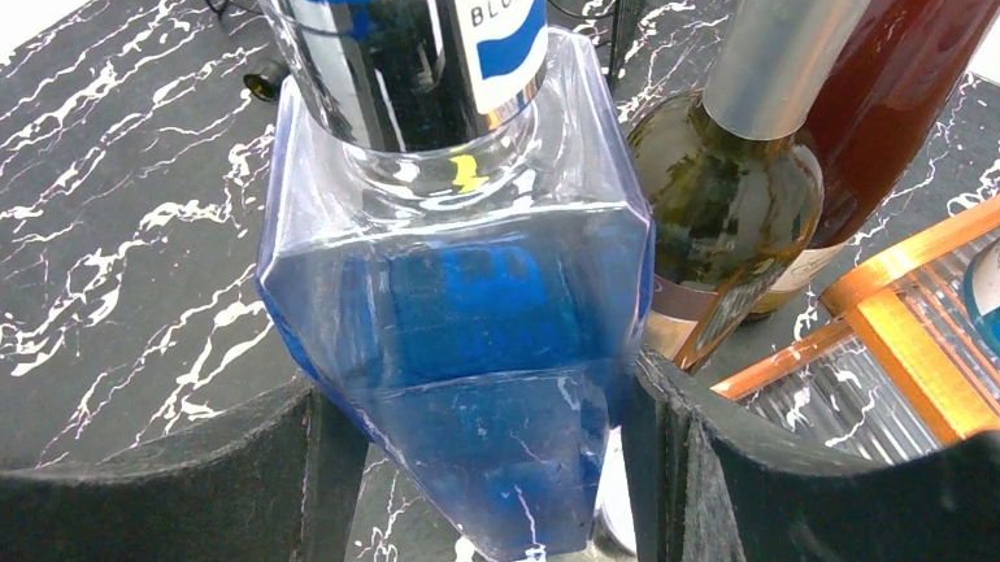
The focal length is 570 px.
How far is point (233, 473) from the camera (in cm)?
7.0
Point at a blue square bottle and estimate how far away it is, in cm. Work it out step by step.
Location: (455, 260)
Opposite edges: (257, 268), (649, 262)
Apparent size = √((649 - 257)² + (268 - 262)²) = 392 px
Physical size ≈ 5.7 cm
Distance from the camera = focal length × physical size / apparent size = 570 × 5.7 / 392 = 8.3 cm
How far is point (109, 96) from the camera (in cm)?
46.4
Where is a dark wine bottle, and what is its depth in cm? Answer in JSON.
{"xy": [726, 160], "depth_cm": 16.6}
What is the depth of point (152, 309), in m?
0.38
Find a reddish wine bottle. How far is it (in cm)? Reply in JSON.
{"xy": [933, 9], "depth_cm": 17.7}
